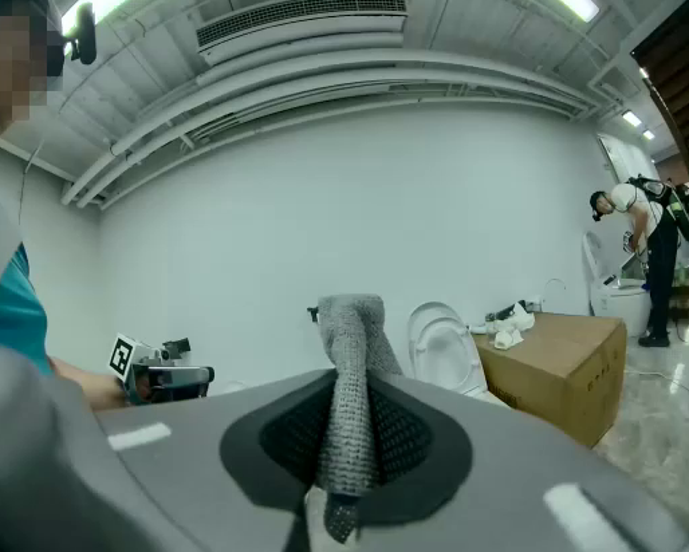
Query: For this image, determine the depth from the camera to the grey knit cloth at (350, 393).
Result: about 8.6 cm
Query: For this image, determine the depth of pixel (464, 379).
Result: about 86.7 cm
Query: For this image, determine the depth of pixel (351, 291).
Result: about 126.7 cm
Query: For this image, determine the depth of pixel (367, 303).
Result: about 12.2 cm
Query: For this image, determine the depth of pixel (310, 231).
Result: about 130.3 cm
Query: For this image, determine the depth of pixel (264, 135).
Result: about 137.0 cm
